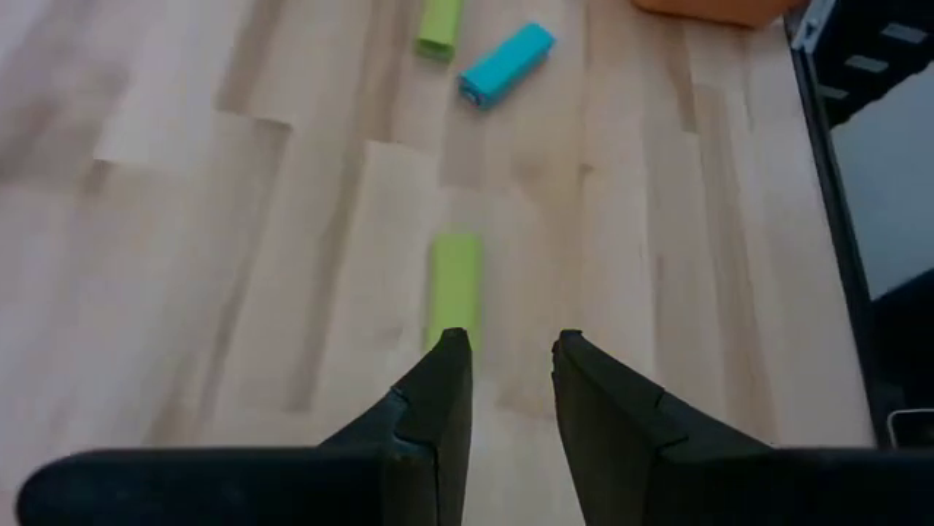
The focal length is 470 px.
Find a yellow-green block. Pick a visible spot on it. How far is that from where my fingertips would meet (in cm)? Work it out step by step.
Where the fingertips would meet: at (514, 350), depth: about 11.0 cm
Yellow-green block: at (456, 249), depth: about 24.8 cm
Ahead = object depth - fingertip depth = 24.8 - 11.0 = 13.8 cm
Right of the fingertips: about -1.8 cm
Down from the fingertips: about -2.9 cm
Distance = sqrt(ahead^2 + right^2 + down^2) = sqrt(13.8^2 + (-1.8)^2 + (-2.9)^2) = 14.2 cm
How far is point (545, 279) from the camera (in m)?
0.268
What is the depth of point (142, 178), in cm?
24.1
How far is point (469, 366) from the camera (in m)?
0.090
